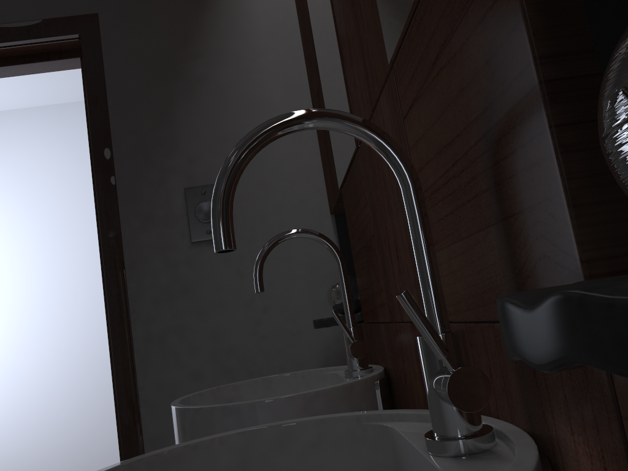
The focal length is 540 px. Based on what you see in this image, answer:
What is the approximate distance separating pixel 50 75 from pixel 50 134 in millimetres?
421

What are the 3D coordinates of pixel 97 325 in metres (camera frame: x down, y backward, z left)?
(0.51, -3.05, 1.22)

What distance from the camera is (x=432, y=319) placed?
46cm

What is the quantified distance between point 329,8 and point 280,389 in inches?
32.5

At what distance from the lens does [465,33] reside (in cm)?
44

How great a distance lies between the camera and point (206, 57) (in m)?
1.66

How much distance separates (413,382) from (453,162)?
43 centimetres

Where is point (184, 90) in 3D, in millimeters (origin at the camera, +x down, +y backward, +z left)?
(-438, -1642, 390)

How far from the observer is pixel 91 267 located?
3.10m

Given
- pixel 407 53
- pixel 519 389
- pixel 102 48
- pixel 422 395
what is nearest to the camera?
pixel 519 389

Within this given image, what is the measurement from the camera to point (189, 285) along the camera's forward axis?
1.55m

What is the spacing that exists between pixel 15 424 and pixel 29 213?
3.82 feet

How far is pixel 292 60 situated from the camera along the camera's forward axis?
5.50 ft

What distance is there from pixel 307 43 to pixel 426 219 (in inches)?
47.0

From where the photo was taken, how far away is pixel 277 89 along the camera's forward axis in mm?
1658

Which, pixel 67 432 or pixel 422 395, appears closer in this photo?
pixel 422 395

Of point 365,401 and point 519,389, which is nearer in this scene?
point 519,389

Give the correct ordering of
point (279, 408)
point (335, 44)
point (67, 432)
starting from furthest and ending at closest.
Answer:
point (67, 432) → point (335, 44) → point (279, 408)

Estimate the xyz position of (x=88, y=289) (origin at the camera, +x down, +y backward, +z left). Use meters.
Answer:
(0.31, -3.08, 1.28)

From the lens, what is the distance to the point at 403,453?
1.77ft

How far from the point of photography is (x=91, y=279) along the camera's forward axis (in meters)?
3.09

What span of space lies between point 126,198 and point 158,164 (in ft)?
0.45
